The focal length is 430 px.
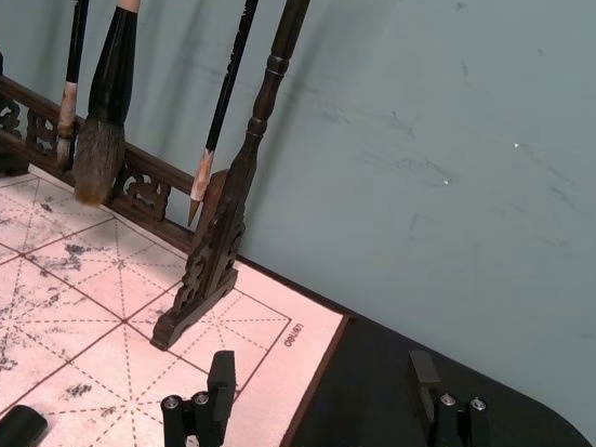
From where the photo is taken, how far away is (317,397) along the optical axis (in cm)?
30.5

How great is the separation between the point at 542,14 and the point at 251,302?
326mm

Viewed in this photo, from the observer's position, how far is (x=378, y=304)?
1.396 ft

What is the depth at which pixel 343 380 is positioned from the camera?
328mm

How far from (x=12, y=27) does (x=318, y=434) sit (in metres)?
0.504

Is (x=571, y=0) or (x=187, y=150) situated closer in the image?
(x=571, y=0)

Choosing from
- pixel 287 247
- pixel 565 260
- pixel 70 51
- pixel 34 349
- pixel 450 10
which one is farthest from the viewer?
pixel 287 247

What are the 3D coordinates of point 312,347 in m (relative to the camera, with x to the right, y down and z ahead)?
(0.012, 0.103, 0.350)

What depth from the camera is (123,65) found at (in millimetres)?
281

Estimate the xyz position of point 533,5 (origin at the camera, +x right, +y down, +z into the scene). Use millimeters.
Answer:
(178, -164, 317)

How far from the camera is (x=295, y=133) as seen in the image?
398 millimetres

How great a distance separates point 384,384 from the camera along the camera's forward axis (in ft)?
1.114

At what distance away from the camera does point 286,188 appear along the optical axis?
416 mm

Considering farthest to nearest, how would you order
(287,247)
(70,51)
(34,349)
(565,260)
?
(287,247), (565,260), (70,51), (34,349)

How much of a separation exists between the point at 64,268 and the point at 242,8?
10.62 inches

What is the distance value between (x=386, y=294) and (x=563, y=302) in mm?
157

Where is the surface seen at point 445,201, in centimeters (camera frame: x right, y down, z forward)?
(13.1, -1.9, 37.7)

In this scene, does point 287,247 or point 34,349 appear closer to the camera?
point 34,349

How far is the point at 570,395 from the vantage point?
1.297 ft

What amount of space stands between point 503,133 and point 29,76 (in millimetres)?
488

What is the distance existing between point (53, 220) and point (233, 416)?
24.5 cm

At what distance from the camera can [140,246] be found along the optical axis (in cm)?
39.3

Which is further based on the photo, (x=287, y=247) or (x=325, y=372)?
(x=287, y=247)
